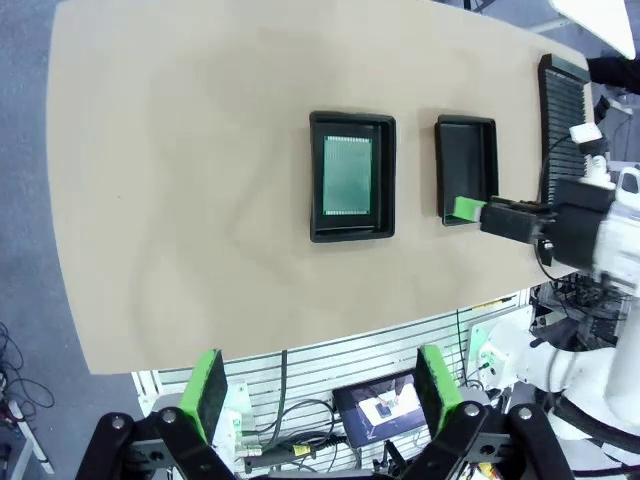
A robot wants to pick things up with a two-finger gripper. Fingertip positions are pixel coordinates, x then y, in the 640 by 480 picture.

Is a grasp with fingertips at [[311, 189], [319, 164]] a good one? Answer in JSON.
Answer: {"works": false, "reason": "too_narrow"}

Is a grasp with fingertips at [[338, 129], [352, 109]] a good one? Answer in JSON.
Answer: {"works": false, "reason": "off_balance"}

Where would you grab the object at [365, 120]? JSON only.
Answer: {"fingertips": [[302, 177], [327, 176]]}

